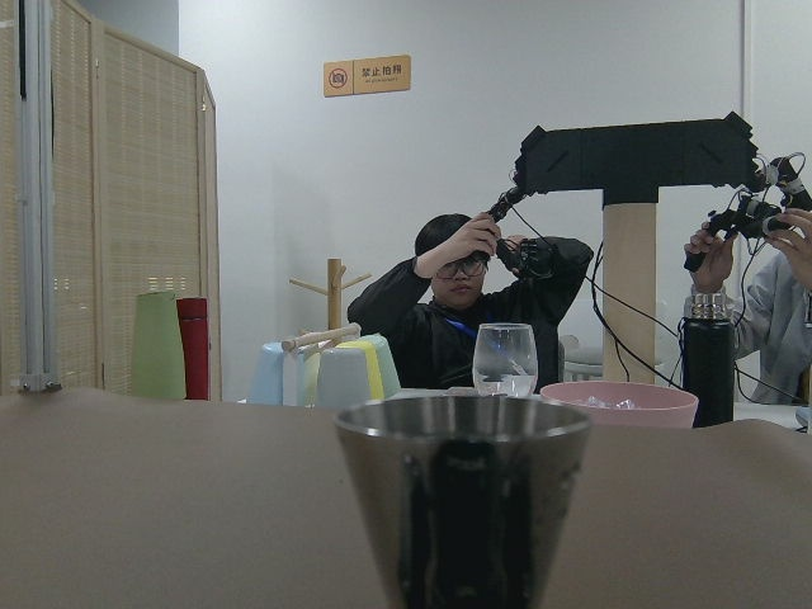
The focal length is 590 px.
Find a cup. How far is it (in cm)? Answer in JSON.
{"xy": [505, 362], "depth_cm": 67.8}
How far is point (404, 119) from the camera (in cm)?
255.3
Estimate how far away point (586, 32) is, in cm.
237.1
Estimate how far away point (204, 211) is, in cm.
191.1
